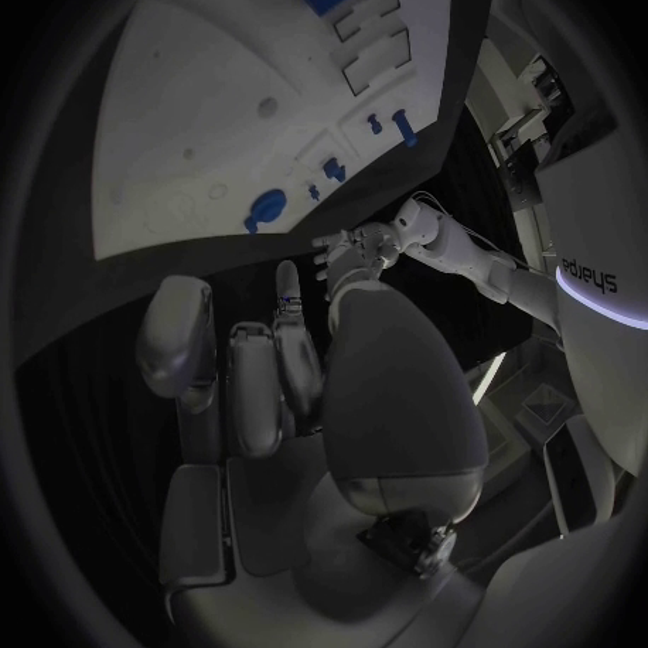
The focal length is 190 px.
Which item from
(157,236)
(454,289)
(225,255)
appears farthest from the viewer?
(454,289)

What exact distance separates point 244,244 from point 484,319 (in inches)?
59.57

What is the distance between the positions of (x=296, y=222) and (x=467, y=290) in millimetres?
1206

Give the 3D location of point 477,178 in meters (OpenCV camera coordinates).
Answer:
(0.982, -0.742, 0.851)

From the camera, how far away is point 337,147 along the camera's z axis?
0.225 metres

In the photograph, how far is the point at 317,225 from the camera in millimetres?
518

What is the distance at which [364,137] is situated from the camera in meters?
0.225

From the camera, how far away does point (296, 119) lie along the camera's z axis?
0.151 meters

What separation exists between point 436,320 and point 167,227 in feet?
4.367

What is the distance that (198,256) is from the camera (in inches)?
11.51

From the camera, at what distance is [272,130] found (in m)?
0.145

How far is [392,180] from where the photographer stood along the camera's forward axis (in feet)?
1.486

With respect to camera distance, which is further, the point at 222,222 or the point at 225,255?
the point at 225,255

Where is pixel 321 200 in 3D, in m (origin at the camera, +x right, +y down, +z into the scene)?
(-0.004, -0.213, 0.378)

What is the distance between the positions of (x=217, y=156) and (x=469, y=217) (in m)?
1.392

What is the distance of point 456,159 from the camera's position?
34.21 inches

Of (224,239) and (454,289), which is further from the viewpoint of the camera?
(454,289)

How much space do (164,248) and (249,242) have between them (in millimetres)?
190

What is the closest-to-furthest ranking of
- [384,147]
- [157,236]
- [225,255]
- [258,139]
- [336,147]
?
[258,139] → [157,236] → [336,147] → [384,147] → [225,255]

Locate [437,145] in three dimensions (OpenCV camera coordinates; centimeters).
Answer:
(27.6, -34.7, 33.6)

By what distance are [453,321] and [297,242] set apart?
3.716 feet

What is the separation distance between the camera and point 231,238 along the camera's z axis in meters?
0.315

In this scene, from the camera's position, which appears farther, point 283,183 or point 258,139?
point 283,183
